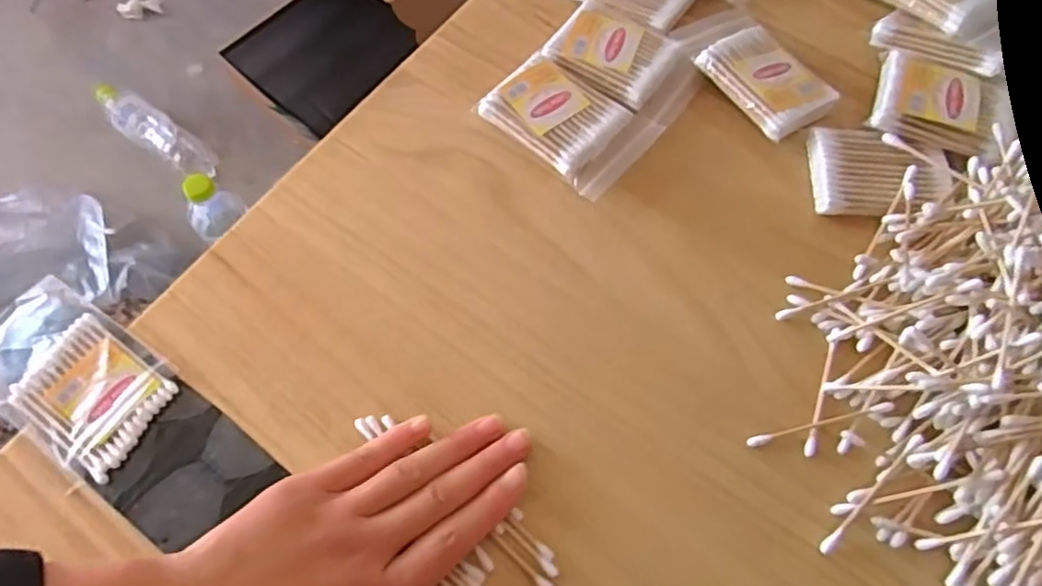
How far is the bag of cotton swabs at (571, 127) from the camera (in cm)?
40.9
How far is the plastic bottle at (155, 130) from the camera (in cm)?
102.7
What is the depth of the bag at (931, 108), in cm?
39.1
